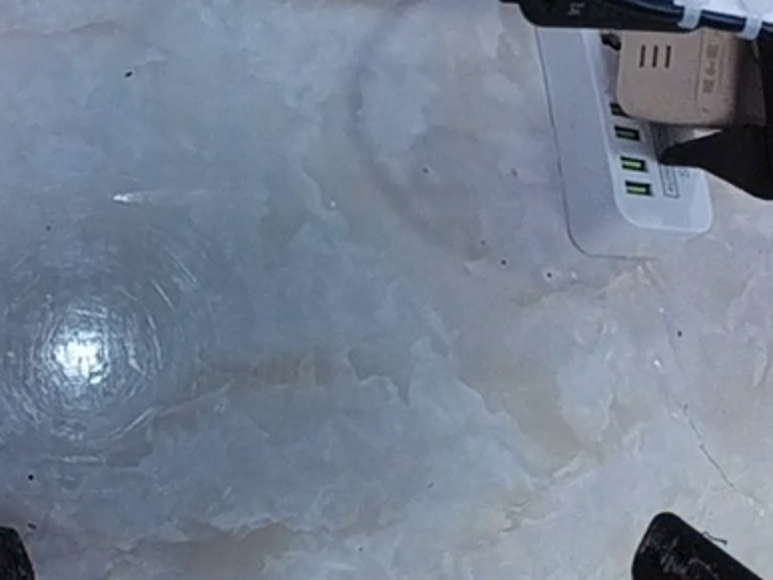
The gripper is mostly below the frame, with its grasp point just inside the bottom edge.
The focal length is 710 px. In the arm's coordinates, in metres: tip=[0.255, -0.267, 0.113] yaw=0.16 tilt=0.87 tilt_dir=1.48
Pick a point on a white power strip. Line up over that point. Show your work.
White power strip: at (634, 207)
Spot straight below the gripper: (227, 527)
Error right in the image ≈ 0.135 m
Error up in the image ≈ 0.100 m
Image right, in the arm's axes = (cos(yaw), sin(yaw)) = (cos(0.16), sin(0.16)) = (0.987, 0.159)
Image up, in the arm's axes = (-sin(yaw), cos(yaw)) = (-0.159, 0.987)
Move = error right · image right + error up · image up = 0.135 · (0.987, 0.159) + 0.100 · (-0.159, 0.987) = (0.117, 0.120) m
Goal = tip + move = (0.255, -0.267) + (0.117, 0.120) = (0.372, -0.147) m
Distance to move = √(0.117² + 0.120²) = 0.168 m
Lined up before the move (within 0.02 m)? 0.168 ≥ 0.02, so no
